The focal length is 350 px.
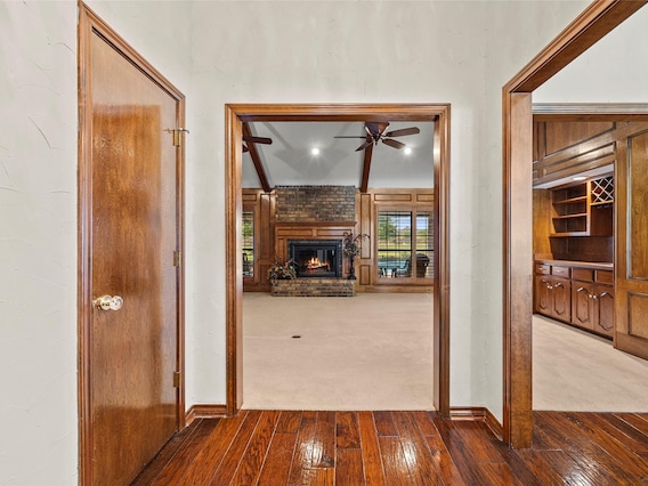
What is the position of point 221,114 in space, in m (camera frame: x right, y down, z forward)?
(-0.67, -0.85, 2.31)

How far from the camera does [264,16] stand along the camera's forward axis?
2295 millimetres

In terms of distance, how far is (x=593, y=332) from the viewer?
4.13m

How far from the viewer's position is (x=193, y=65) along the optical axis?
231cm

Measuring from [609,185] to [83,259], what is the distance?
5651mm

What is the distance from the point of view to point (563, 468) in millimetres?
1744

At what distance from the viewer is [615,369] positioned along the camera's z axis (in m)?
3.06

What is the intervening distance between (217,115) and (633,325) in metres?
4.33

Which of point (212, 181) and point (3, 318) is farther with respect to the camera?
point (212, 181)

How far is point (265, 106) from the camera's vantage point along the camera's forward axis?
90.5 inches

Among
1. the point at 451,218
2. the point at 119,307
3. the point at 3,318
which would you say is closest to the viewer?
the point at 3,318

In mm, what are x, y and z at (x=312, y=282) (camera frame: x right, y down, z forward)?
(-253, 863, 7601)

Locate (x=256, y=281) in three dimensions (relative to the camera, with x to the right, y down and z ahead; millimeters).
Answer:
(-1575, 892, 8135)

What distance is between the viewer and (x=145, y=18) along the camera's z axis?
71.1 inches

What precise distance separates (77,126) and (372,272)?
7.02m

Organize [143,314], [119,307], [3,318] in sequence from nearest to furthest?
[3,318]
[119,307]
[143,314]

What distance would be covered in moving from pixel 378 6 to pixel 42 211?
2.23 metres

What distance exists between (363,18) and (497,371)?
2.41 m

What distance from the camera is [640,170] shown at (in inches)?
128

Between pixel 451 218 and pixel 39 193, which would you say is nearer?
pixel 39 193

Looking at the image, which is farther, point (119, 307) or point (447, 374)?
point (447, 374)

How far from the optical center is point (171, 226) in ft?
6.83

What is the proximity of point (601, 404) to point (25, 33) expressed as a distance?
12.2 feet
